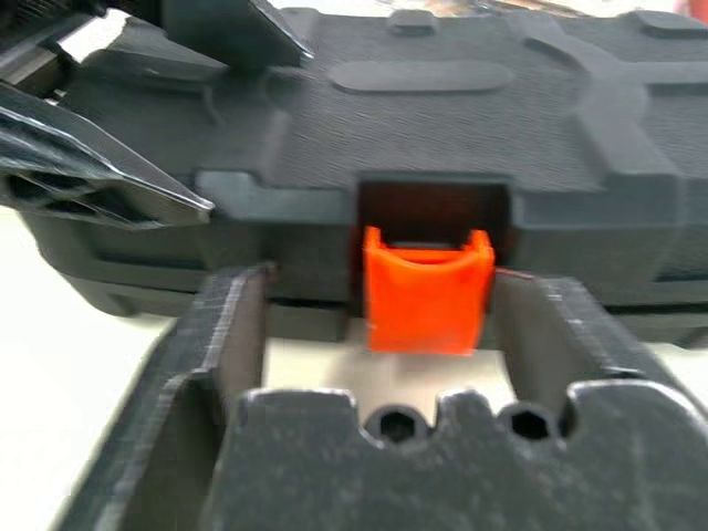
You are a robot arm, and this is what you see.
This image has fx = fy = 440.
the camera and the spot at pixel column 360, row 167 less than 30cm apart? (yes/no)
yes
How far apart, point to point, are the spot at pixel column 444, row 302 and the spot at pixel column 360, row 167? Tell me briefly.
The distance is about 4.0cm.
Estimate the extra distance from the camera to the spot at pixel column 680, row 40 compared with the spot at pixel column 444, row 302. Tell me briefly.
Looks like 5.6cm.
